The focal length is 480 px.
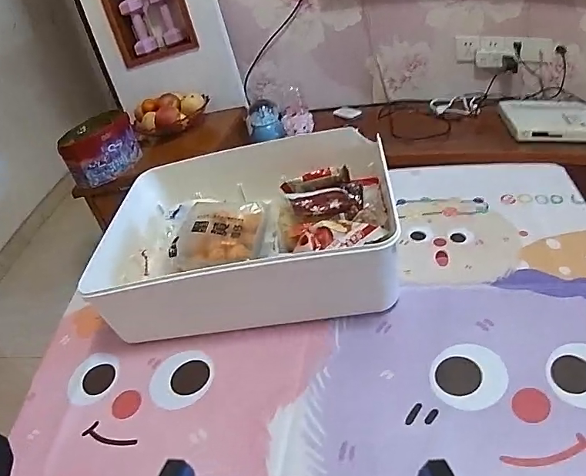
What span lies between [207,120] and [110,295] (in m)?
1.214

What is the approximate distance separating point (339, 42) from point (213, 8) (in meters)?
0.431

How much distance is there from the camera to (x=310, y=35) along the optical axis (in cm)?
152.6

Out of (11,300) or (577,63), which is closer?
(577,63)

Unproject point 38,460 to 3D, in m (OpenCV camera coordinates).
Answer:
(-0.262, 0.208, 0.385)

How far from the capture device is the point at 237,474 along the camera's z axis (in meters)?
0.333

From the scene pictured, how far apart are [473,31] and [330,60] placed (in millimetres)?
498

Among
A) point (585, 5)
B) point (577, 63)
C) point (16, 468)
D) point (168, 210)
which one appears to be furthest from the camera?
point (577, 63)

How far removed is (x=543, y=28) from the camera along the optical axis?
1327 millimetres

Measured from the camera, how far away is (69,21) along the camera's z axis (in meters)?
2.733

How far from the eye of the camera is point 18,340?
1668 millimetres

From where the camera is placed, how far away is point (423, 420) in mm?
334

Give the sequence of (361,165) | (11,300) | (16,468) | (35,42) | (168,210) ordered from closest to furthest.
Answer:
(16,468) → (361,165) → (168,210) → (11,300) → (35,42)

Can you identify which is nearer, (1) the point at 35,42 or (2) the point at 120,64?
(2) the point at 120,64

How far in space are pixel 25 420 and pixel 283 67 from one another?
145.1 centimetres

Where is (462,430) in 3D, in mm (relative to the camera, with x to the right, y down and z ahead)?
(130, 142, 319)

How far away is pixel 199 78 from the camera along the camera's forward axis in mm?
1567

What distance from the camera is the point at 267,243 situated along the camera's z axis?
500mm

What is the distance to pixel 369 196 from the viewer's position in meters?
0.567

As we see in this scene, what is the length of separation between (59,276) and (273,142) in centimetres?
172.2

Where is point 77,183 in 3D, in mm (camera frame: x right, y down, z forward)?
(-665, -196, 1365)

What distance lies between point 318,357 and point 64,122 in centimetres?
289.8

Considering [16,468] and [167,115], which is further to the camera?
[167,115]
